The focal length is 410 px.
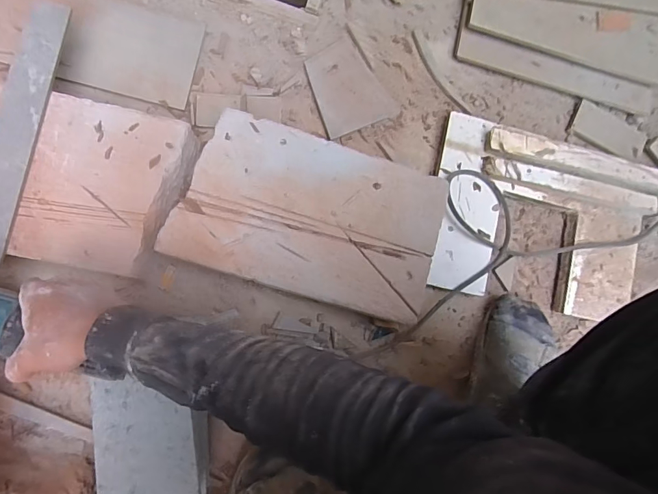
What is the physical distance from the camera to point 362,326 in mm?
584

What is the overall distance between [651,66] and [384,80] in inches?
16.55

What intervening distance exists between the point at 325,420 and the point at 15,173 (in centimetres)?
44.2

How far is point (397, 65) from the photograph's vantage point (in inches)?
25.20

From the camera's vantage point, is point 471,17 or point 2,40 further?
point 471,17

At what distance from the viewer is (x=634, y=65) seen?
2.238ft

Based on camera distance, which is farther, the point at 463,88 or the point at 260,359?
the point at 463,88

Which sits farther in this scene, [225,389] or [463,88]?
[463,88]

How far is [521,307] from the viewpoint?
1.970 ft

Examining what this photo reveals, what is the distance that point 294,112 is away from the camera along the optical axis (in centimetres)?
60.0

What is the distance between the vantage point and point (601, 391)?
28.1 cm

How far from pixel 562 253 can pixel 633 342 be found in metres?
0.425

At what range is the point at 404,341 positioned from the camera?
59.3cm

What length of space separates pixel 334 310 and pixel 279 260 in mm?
131

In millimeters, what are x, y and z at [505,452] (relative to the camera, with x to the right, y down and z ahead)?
(82, 97, 204)

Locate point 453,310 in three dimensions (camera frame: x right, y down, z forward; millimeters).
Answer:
(179, 93, 621)

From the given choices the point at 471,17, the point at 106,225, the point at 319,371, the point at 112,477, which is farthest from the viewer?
the point at 471,17

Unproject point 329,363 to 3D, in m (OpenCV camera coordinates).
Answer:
(-0.001, 0.079, 0.280)

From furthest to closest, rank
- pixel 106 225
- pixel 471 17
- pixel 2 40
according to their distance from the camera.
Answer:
pixel 471 17 → pixel 2 40 → pixel 106 225

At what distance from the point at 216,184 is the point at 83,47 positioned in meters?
0.272

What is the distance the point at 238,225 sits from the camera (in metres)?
0.492

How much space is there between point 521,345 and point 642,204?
29.9 cm

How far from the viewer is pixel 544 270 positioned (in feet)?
2.166
